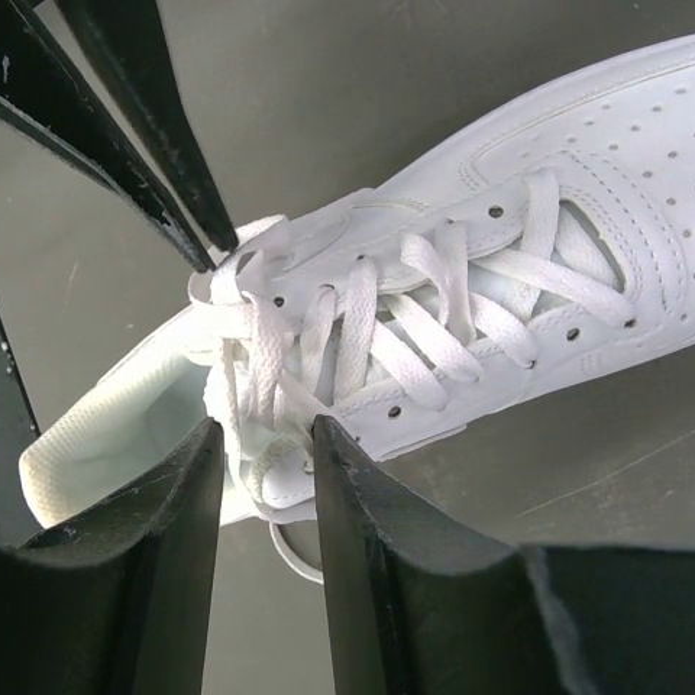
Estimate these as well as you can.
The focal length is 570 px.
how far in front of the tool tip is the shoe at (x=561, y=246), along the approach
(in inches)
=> 1.5 inches
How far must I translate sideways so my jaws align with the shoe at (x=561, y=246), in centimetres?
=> right 7.8 centimetres
